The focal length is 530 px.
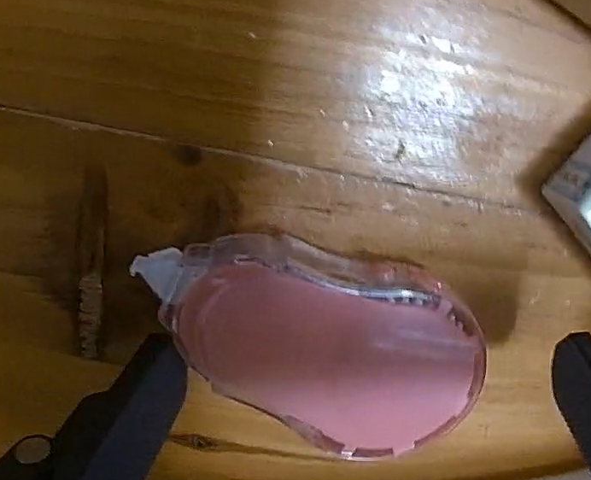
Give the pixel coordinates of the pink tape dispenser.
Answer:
[330, 362]

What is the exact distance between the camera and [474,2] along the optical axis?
0.10m

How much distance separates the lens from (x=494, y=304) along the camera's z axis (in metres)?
0.13

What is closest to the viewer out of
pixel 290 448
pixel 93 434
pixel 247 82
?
pixel 93 434

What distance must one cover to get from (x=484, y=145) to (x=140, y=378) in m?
0.09

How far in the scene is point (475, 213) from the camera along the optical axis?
11.7 cm

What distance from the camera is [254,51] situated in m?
0.10

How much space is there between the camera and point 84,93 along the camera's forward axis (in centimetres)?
10.0

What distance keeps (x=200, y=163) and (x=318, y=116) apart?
27 millimetres

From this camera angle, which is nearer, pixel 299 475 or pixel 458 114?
pixel 458 114

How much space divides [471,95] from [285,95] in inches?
1.60

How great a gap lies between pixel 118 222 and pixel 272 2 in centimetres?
5.7

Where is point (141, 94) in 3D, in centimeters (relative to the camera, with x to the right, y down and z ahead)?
(-3.2, -2.9, 10.1)

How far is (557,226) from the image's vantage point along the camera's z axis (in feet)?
0.40

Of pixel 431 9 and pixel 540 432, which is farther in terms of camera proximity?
pixel 540 432

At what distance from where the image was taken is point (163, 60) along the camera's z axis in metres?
0.10

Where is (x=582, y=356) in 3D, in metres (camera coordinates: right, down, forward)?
(0.058, 0.025, 0.094)

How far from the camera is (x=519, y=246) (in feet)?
0.40
